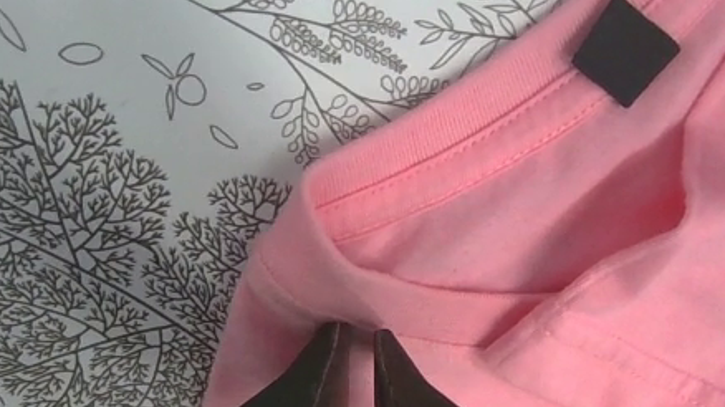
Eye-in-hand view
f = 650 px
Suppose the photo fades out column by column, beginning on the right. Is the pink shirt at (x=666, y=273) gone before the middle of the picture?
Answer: Yes.
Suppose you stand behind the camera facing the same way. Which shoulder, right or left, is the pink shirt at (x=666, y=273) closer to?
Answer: Right.
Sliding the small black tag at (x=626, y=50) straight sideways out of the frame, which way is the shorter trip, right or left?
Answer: Right.
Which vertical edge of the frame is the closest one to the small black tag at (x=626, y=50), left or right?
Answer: Right.
